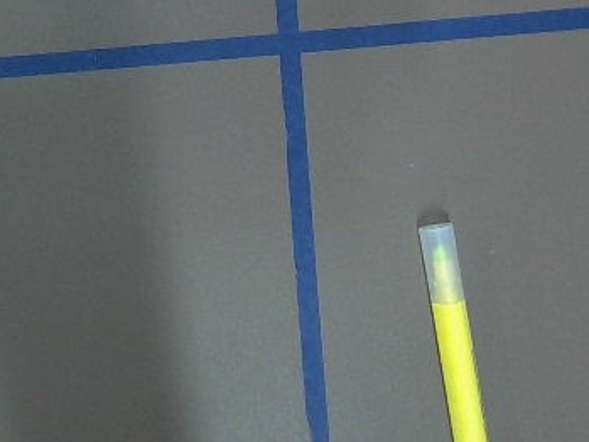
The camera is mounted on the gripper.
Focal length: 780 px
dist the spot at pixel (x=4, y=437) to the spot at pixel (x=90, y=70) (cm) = 18.4
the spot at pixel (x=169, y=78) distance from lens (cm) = 36.3
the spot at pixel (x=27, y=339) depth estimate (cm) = 37.2
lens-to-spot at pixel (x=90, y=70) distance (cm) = 36.0
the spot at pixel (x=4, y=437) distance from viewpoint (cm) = 37.7
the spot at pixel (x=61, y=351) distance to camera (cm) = 37.4
